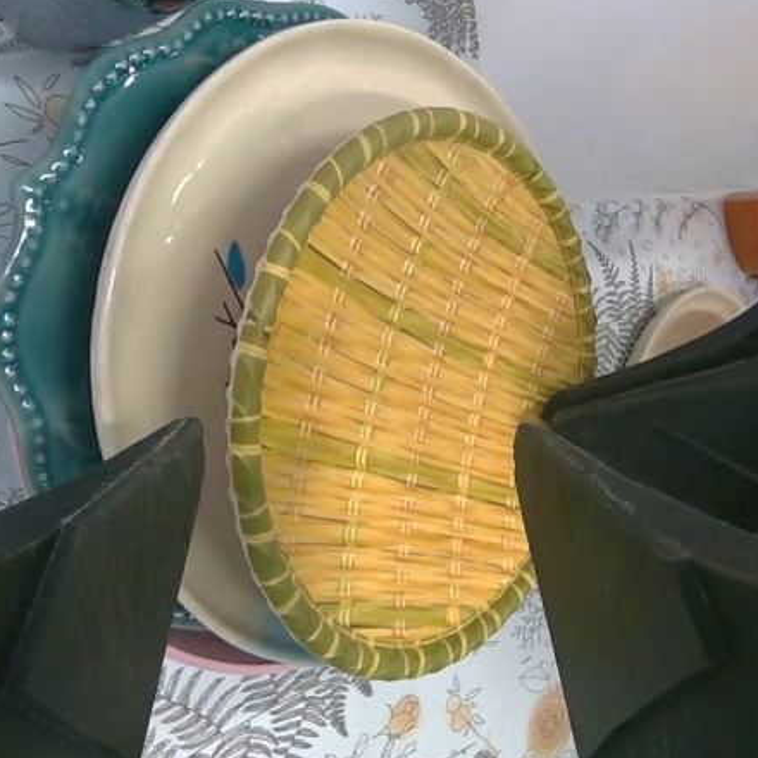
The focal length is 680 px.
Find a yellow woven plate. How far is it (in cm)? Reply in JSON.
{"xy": [417, 316], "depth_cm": 21.7}
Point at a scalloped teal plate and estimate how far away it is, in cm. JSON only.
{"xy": [126, 95], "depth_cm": 17.5}
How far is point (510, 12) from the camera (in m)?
0.300
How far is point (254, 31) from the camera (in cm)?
19.6
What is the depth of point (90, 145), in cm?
16.8
